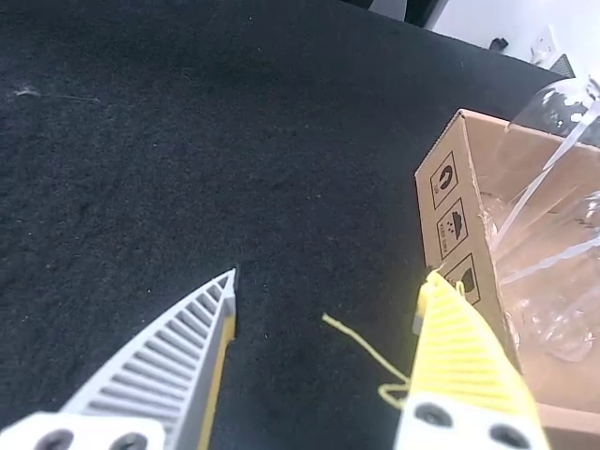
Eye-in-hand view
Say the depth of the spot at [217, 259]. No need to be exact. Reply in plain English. The camera sees the spot at [217, 259] at a depth of 20 cm.
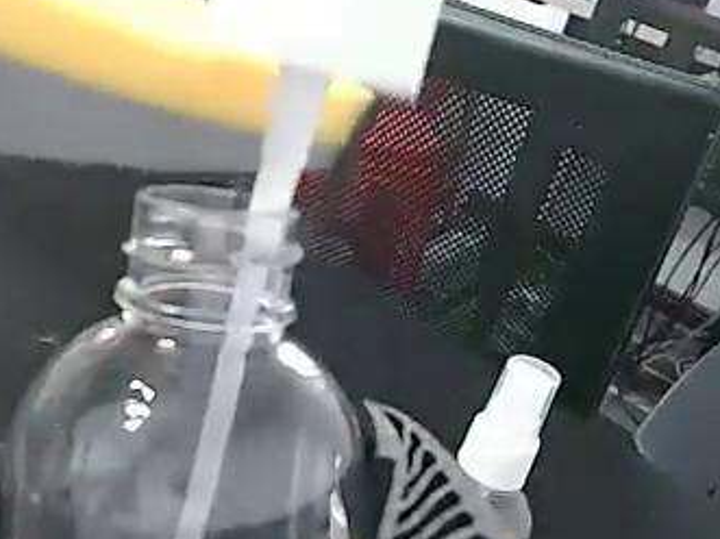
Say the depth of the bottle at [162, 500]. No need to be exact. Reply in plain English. The camera sees the bottle at [162, 500] at a depth of 10 cm.
